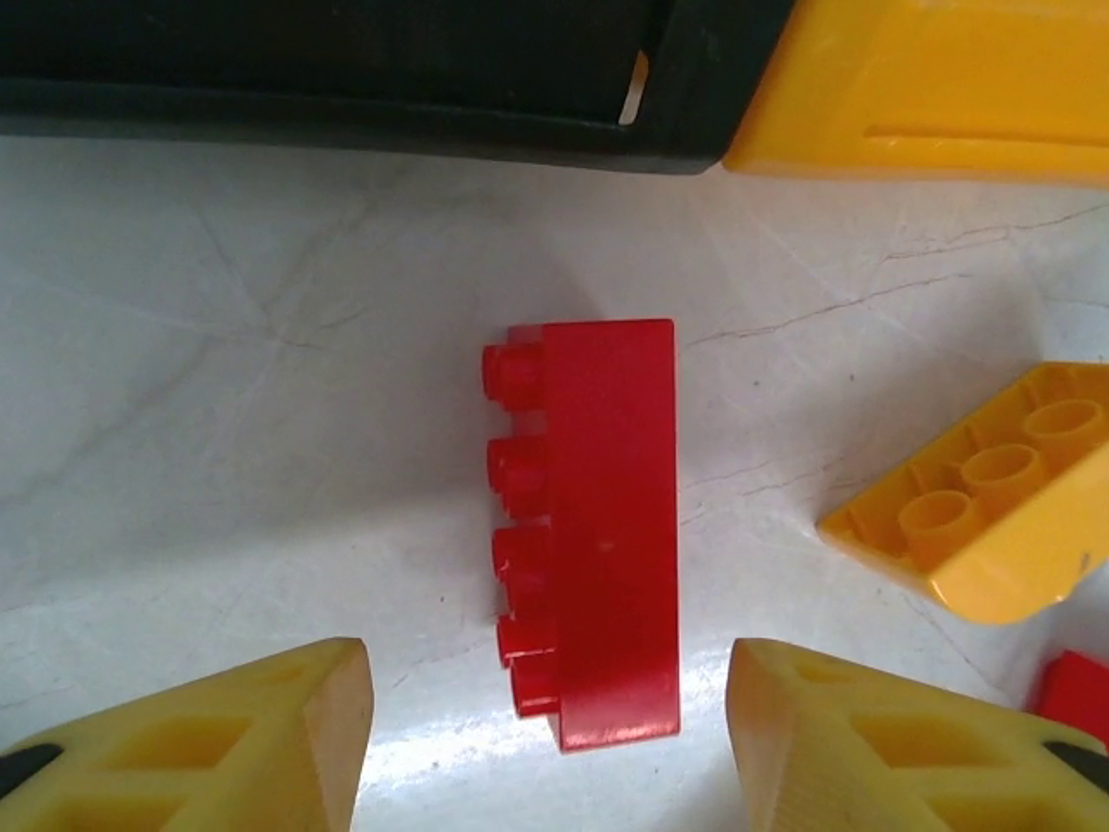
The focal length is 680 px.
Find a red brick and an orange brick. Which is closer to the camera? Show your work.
Red brick: pixel (598, 539), depth ≈ 9.8 cm
Orange brick: pixel (986, 505), depth ≈ 12.3 cm
Compare the depths: 9.8 < 12.3
Answer: red brick
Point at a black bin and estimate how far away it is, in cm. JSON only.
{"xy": [345, 71], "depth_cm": 8.0}
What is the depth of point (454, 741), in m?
0.131
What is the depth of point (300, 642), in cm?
12.2
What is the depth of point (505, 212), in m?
0.120
